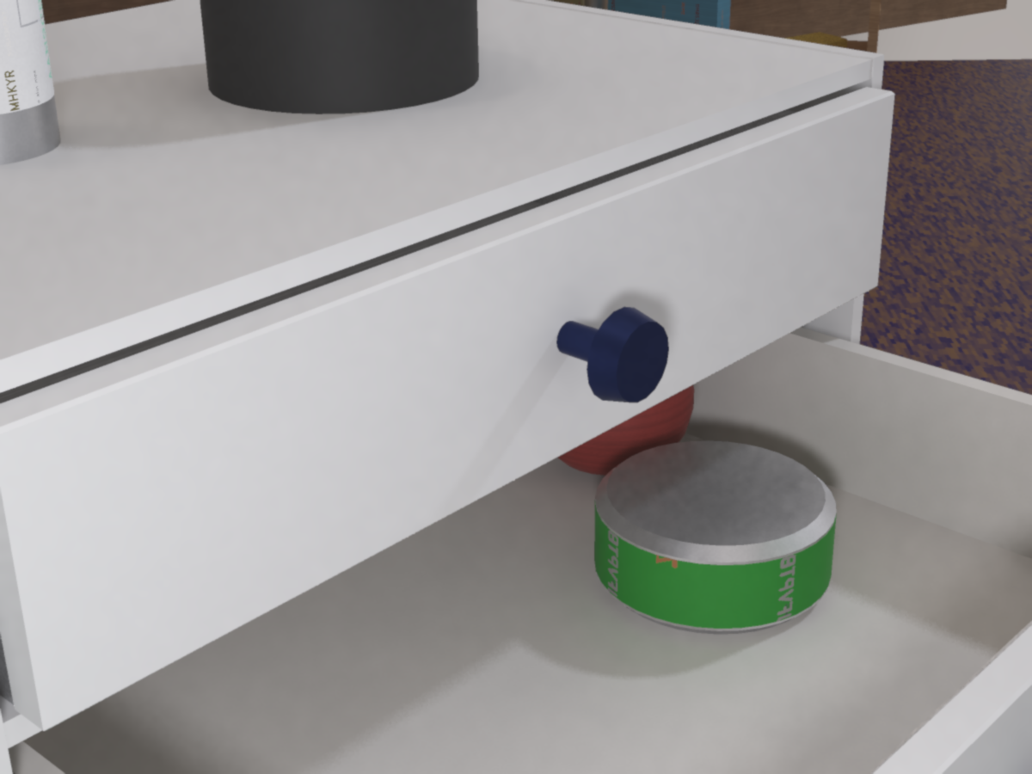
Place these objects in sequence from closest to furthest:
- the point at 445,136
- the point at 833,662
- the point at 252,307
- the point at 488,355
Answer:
the point at 488,355
the point at 445,136
the point at 833,662
the point at 252,307

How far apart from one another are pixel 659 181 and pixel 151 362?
181 mm

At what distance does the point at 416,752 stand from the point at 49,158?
0.692 feet

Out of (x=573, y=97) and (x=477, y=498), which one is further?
(x=573, y=97)

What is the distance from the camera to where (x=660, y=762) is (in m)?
0.47

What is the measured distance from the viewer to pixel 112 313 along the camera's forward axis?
13.77 inches

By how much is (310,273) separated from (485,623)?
0.19 metres

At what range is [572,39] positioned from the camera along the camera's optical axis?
599 mm

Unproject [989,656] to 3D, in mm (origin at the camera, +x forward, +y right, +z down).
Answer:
(514, 157, 90)

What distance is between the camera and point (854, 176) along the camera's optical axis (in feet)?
1.81

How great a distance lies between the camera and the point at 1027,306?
10.586ft

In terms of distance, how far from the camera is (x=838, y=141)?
0.54 metres

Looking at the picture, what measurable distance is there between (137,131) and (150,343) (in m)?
0.09

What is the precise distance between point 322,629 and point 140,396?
0.21 metres

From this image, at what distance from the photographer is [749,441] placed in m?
0.64

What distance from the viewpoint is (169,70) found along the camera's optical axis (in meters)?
0.56

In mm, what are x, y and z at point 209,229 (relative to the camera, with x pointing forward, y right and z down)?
(402, -80, -41)

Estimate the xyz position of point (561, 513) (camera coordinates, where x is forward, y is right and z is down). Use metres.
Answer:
(0.605, 0.018, 0.050)

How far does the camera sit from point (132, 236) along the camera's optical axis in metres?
0.40

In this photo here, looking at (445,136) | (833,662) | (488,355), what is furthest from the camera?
(833,662)

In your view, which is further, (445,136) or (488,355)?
(445,136)

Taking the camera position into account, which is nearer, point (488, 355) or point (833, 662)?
point (488, 355)

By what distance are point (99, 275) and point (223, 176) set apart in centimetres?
8.1
